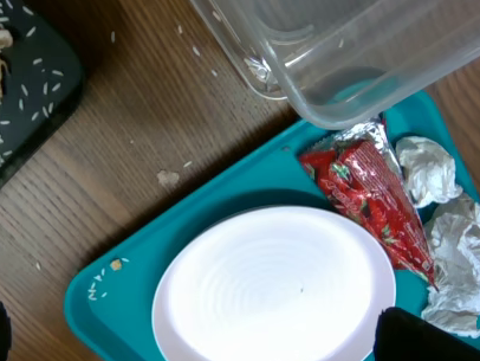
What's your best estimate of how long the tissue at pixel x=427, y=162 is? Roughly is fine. 0.04 m
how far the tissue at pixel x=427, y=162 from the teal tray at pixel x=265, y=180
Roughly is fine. 0.10 m
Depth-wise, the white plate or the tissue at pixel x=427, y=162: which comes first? the tissue
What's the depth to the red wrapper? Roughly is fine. 0.24 m
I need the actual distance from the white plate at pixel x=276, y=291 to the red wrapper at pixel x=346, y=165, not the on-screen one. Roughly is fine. 0.12 m
